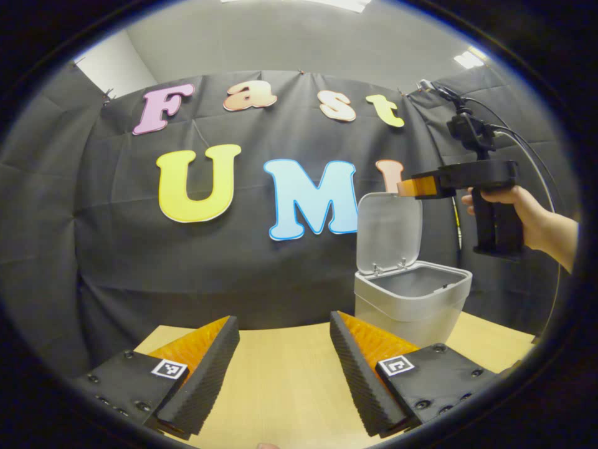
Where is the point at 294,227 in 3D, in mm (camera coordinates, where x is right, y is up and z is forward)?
(-17, -12, 731)

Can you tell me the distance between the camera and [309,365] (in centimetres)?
43.2

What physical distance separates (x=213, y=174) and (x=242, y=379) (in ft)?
2.542

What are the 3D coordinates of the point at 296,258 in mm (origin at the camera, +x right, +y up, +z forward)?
(-9, -142, 723)

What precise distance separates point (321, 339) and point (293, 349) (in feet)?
0.360

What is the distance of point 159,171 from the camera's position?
623 mm

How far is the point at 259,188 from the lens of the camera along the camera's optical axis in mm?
717

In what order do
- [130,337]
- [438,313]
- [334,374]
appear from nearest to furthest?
1. [438,313]
2. [334,374]
3. [130,337]

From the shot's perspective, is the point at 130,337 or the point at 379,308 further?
the point at 130,337

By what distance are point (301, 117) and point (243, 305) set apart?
36.64 inches

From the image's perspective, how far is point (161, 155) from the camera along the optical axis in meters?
0.626

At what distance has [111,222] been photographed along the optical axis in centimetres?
54.0

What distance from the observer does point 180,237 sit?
0.623 metres

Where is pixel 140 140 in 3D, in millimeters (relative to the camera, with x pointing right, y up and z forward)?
(-689, 441, 600)

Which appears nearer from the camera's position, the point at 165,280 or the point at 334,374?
the point at 334,374

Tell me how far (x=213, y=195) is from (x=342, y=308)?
2.354ft

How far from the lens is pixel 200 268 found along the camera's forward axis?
63.4 centimetres

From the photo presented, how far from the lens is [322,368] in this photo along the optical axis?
1.353 ft

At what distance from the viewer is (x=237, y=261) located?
67.2 cm

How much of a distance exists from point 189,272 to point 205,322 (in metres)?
0.239

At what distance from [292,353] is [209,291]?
1.262 ft

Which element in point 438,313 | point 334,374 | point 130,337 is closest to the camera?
point 438,313

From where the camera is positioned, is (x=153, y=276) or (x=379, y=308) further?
(x=153, y=276)
